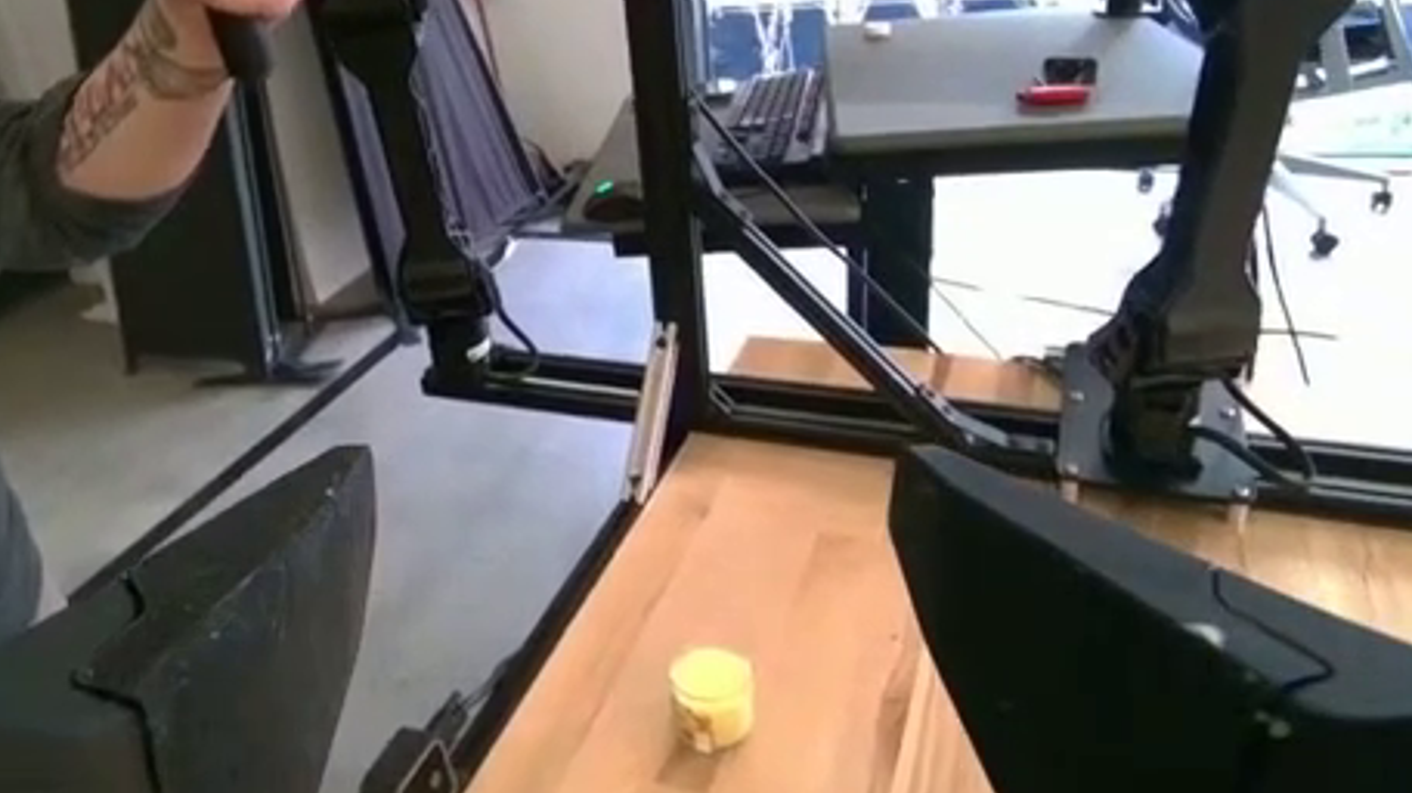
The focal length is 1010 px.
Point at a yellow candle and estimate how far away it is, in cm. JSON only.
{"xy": [707, 676], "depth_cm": 59.3}
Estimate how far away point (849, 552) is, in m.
0.728
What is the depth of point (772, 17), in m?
3.710
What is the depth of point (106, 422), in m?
2.875
